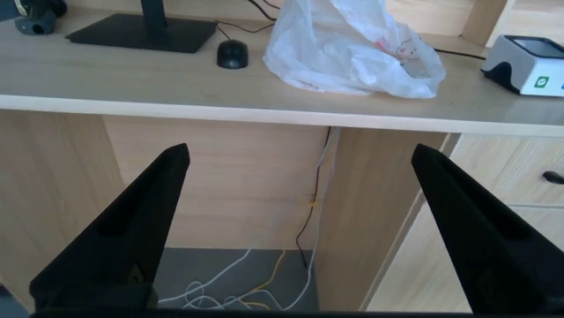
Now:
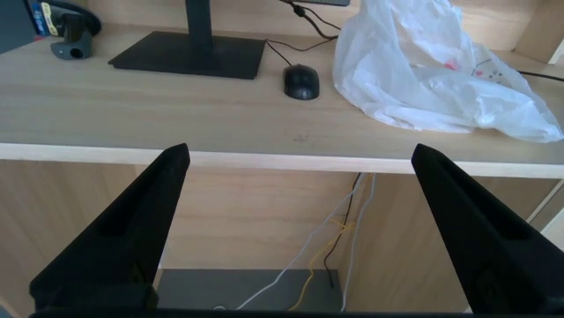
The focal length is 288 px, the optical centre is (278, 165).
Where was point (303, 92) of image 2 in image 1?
[230, 62]
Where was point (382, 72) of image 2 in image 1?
[297, 44]
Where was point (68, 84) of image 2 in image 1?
[25, 53]
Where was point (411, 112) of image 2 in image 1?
[314, 76]
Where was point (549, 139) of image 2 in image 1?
[415, 95]
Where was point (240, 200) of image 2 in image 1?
[212, 179]
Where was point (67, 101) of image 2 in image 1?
[19, 65]
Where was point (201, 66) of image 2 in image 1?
[149, 42]
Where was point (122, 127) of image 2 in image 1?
[61, 84]
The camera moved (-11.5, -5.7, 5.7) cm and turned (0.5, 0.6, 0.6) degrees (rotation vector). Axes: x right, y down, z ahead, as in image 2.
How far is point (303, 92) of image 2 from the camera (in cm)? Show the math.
Match in image 1: (230, 62)
Lens distortion: small
Corrected for the turn = (230, 62) rotated by (-0.5, -0.6, -0.6) degrees = (226, 65)
Shift in x = 226 − 303 = -77 px
Pixels from centre = 226 − 278 = -52 px
Depth = (focal length × move right − pixels from centre × move ahead) / shift = (288 × (-11.5) − (-52) × 5.7) / (-77) = (-3312 − (-296.4)) / (-77) = -3015.6 / (-77) = 39.2 cm
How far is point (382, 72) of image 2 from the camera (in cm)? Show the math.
Match in image 1: (297, 44)
Lens distortion: small
Corrected for the turn = (297, 44) rotated by (-0.5, -0.6, -0.6) degrees = (293, 47)
Shift in x = 293 − 382 = -89 px
Pixels from centre = 293 − 278 = 15 px
Depth = (focal length × move right − pixels from centre × move ahead) / shift = (288 × (-11.5) − 15 × 5.7) / (-89) = (-3312 − 85.5) / (-89) = -3397.5 / (-89) = 38.2 cm
